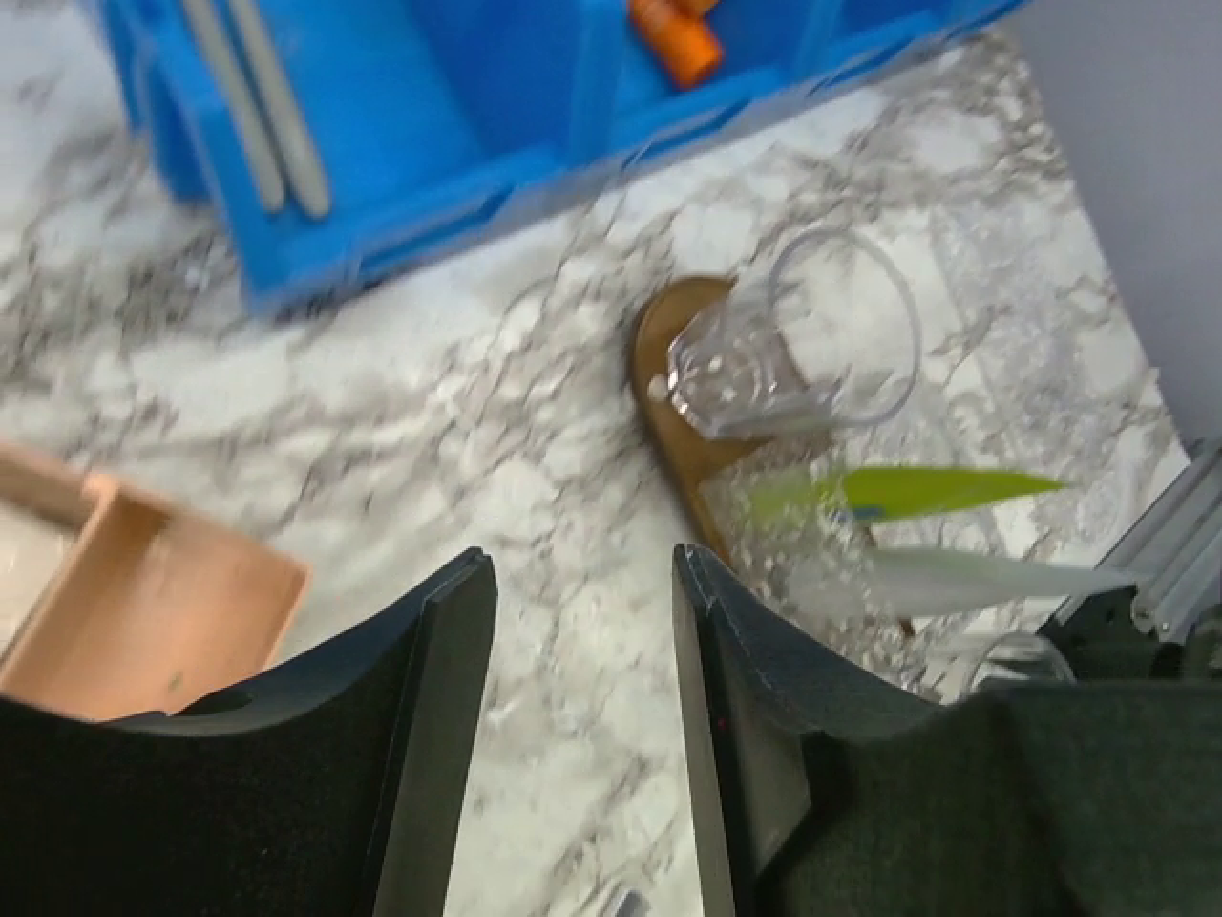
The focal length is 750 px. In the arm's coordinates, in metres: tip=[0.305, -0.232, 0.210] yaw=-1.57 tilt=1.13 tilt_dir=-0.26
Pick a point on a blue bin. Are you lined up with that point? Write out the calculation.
Blue bin: at (464, 119)
Where the gripper would land, going straight down: (386, 589)
Offset right in the image: about 0.023 m
Offset up in the image: about 0.222 m
Image right, in the arm's axes = (cos(yaw), sin(yaw)) = (cos(-1.57), sin(-1.57)) = (0.001, -1.000)
Image up, in the arm's axes = (-sin(yaw), cos(yaw)) = (1.000, 0.001)
Move = offset right * image right + offset up * image up = 0.023 * (0.001, -1.000) + 0.222 * (1.000, 0.001) = (0.222, -0.023) m
New position = tip + move = (0.305, -0.232) + (0.222, -0.023) = (0.527, -0.255) m
Distance to move = sqrt(0.222^2 + (-0.023)^2) = 0.223 m
Lined up (within 0.02 m)? 0.223 >= 0.02, so no
